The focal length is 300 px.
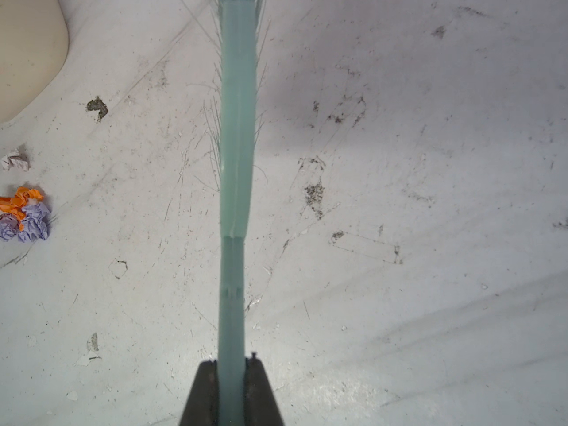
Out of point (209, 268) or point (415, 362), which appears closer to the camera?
point (415, 362)

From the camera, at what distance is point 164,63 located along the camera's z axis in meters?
0.282

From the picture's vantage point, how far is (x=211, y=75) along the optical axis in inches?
10.74

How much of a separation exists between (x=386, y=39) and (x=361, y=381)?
0.248 metres

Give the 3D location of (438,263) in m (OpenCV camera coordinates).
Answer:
(0.107, 0.033, 0.240)

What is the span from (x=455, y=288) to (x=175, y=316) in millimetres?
232

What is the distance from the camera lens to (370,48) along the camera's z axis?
0.248m

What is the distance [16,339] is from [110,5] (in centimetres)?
39.8

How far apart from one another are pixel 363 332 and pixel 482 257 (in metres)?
0.095

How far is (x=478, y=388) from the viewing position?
23.7 cm

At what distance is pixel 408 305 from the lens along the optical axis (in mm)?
244

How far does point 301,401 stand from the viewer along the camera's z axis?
0.849 ft

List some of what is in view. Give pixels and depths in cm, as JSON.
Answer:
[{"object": "brush", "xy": [237, 132], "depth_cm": 8.7}]

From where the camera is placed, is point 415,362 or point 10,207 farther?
point 10,207

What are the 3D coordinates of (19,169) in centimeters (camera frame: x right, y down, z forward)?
(-34.0, -5.2, 32.5)

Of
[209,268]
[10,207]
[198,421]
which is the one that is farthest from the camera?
[10,207]

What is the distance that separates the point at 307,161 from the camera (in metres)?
0.257

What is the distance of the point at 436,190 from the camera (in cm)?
24.0
